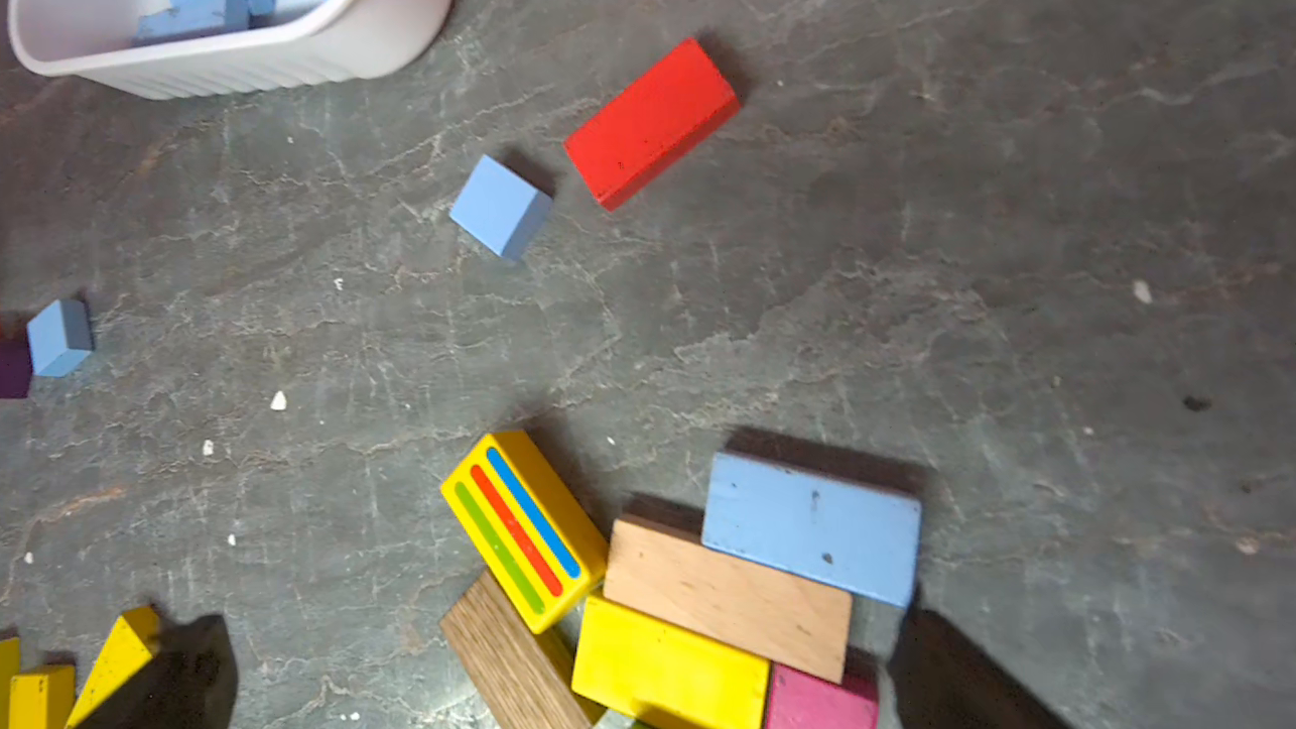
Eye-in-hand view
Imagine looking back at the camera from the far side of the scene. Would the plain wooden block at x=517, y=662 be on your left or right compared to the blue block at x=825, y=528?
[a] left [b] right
b
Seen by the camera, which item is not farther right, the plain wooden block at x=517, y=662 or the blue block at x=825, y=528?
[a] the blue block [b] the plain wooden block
b
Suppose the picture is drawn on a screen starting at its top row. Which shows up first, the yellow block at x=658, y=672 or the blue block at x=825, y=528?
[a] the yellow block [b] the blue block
b
